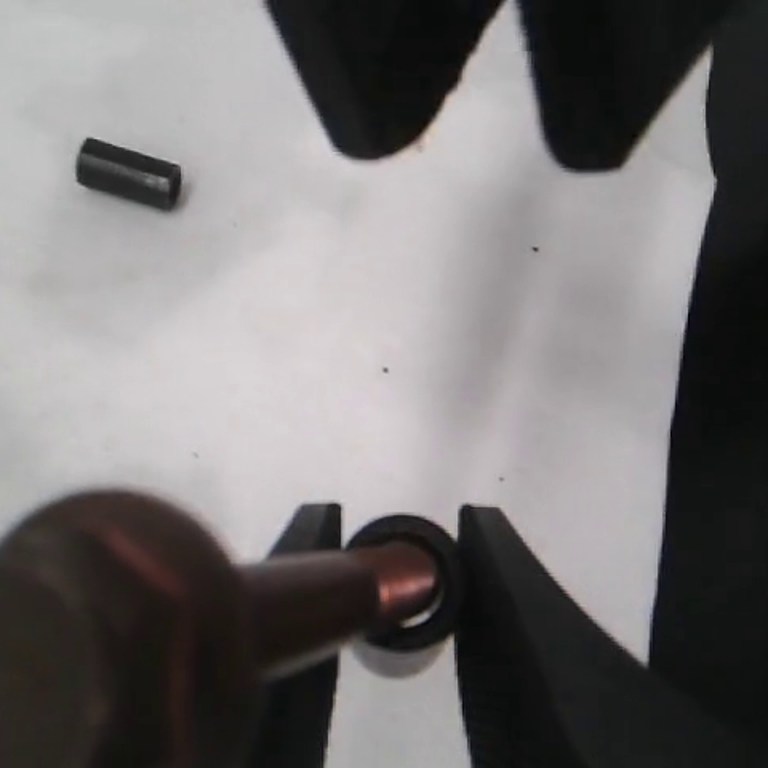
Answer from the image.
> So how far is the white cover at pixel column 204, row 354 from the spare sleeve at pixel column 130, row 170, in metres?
0.070 m or so.
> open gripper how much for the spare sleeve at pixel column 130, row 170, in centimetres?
Maybe 1.6 cm.
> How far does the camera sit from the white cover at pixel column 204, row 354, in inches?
10.5 in from the camera.
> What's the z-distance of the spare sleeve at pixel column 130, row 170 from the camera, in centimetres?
Close to 27.6 cm.
